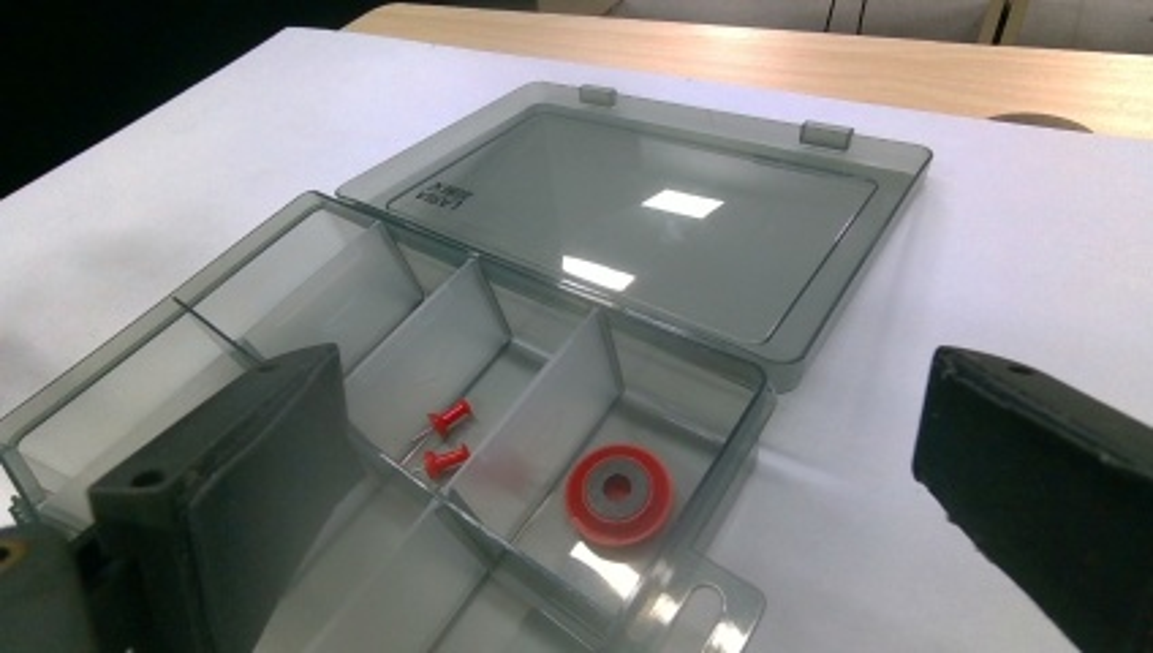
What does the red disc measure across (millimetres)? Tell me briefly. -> Something like 28 millimetres.
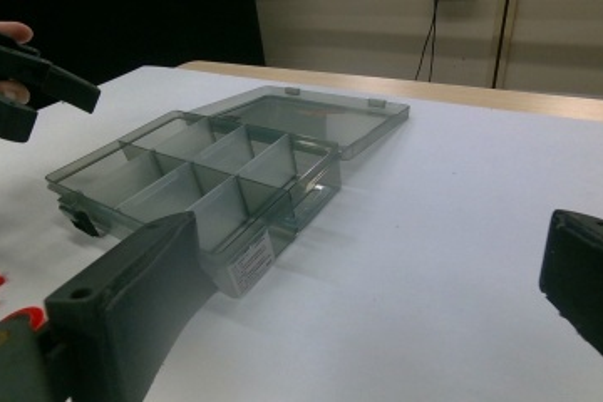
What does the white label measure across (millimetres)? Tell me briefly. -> Something like 31 millimetres.
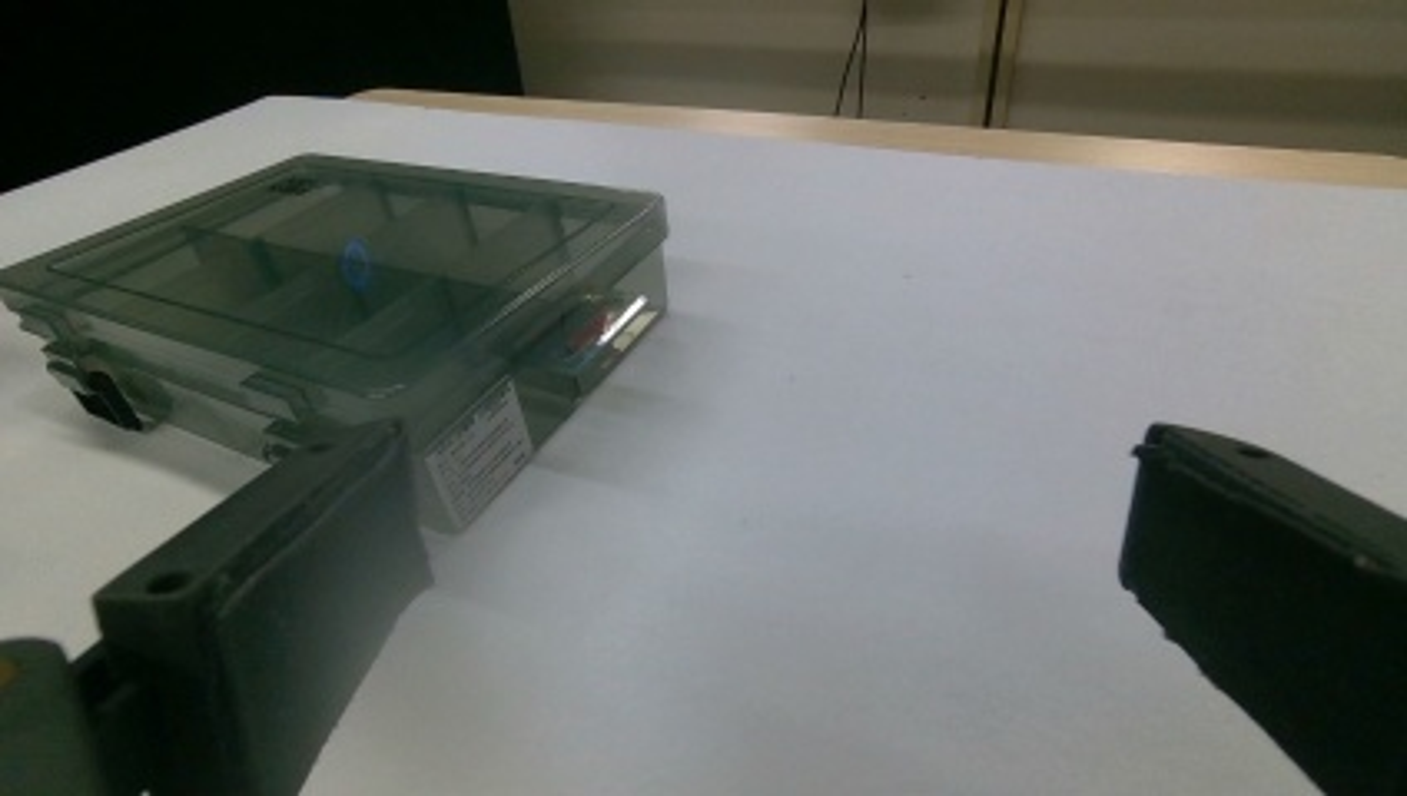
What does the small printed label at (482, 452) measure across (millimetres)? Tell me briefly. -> Something like 31 millimetres.
